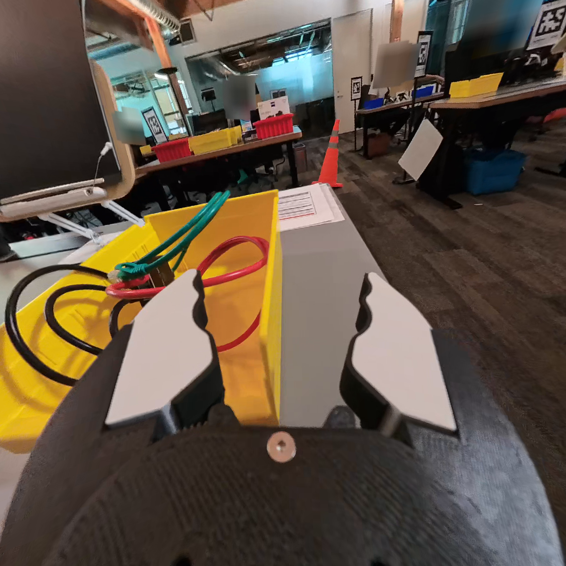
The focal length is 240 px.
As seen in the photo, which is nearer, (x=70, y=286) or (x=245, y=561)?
(x=245, y=561)

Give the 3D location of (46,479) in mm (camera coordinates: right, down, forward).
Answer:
(-48, 40, 48)

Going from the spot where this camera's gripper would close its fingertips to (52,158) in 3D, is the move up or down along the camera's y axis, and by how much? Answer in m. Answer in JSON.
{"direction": "up", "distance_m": 0.223}

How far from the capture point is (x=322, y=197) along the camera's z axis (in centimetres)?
59.7

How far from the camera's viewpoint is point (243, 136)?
1720 millimetres

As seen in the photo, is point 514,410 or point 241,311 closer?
point 241,311

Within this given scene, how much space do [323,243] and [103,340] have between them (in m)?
0.328

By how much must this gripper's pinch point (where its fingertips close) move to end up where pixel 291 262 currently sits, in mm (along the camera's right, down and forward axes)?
(14, -25, 227)

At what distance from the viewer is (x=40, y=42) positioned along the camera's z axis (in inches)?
16.36

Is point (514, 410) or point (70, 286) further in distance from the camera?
point (514, 410)

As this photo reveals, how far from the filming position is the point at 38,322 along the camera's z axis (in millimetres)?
201

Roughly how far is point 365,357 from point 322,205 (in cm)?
51.5

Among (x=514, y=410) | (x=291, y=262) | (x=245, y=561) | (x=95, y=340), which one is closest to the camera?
(x=245, y=561)

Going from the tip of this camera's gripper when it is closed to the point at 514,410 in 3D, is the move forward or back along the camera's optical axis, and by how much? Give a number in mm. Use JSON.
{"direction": "forward", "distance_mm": 622}

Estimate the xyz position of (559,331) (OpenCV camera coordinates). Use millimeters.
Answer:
(1109, 193, 951)

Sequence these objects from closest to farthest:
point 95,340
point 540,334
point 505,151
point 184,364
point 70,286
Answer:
1. point 184,364
2. point 70,286
3. point 95,340
4. point 540,334
5. point 505,151

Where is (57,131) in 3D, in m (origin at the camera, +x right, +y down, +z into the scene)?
(-0.407, -0.274, 0.430)

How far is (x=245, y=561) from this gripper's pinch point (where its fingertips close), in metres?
0.120

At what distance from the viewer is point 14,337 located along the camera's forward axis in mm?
169

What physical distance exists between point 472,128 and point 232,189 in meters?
3.061

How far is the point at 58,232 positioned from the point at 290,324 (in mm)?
2996

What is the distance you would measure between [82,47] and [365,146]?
4.351 meters

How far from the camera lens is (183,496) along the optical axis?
0.142ft

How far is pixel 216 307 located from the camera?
316 millimetres

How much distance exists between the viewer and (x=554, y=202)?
174.5 centimetres

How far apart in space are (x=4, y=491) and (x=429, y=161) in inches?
111.84

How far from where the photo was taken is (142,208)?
2.283 metres
